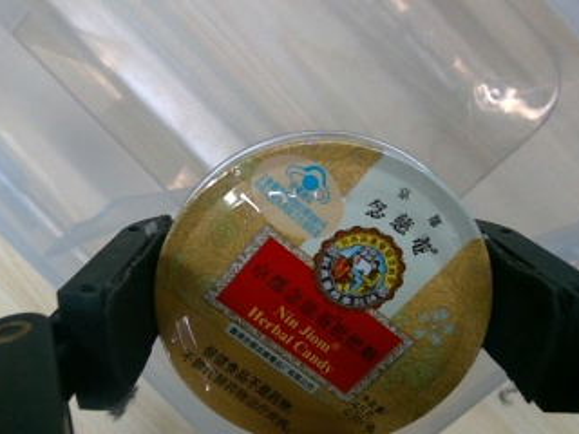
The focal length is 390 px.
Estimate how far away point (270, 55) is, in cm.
18.6
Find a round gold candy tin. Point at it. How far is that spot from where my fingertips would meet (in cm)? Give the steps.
Where the fingertips would meet: pixel (310, 239), depth ≈ 11.2 cm
Round gold candy tin: pixel (324, 277), depth ≈ 6.9 cm
Forward = object depth − fingertip depth = 6.9 − 11.2 = -4.3 cm
Right of the fingertips ≈ -0.1 cm
Down from the fingertips ≈ 0.4 cm
Straight-line distance = √(forward² + right² + down²) = √((-4.3)² + (-0.1)² + 0.4²) = 4.3 cm
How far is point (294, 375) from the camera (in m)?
0.074
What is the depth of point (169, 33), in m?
0.188
